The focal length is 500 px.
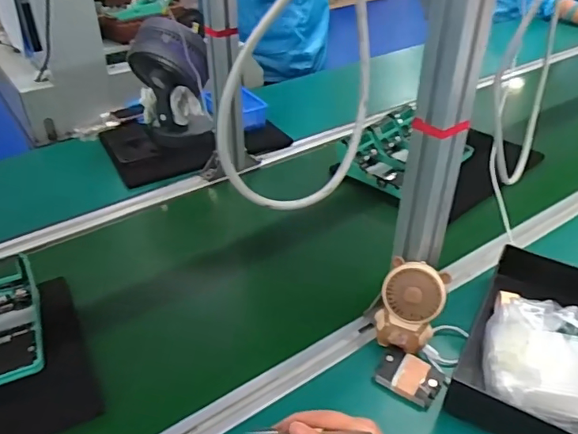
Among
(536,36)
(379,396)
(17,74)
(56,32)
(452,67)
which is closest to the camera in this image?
(452,67)

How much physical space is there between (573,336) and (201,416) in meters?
0.43

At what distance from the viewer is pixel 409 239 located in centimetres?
60.4

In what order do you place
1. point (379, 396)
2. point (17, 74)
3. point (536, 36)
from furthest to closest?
point (536, 36)
point (17, 74)
point (379, 396)

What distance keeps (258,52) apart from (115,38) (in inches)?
16.79

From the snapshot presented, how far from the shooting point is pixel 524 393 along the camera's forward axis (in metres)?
0.50

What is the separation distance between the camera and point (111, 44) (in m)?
1.19

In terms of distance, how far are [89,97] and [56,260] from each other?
1.919 ft

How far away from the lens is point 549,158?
175.0 cm

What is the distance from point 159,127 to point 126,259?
1.121ft

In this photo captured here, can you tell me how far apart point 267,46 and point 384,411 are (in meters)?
1.19

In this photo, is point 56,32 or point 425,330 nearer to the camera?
point 425,330

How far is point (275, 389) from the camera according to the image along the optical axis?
554 mm

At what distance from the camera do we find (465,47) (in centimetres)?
46.4

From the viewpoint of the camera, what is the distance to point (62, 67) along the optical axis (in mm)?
1074

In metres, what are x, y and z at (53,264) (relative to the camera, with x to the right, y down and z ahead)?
(-0.337, 0.068, 0.702)

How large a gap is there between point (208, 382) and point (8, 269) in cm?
38.5

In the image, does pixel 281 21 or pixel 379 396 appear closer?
pixel 379 396

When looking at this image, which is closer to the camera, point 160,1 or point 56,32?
point 56,32

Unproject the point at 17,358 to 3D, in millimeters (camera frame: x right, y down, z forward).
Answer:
(-333, 173, 602)

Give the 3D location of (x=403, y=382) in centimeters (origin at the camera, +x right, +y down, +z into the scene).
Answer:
(12.6, 18.2, 55.8)

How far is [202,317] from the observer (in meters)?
0.86

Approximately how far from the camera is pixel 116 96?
1.21m
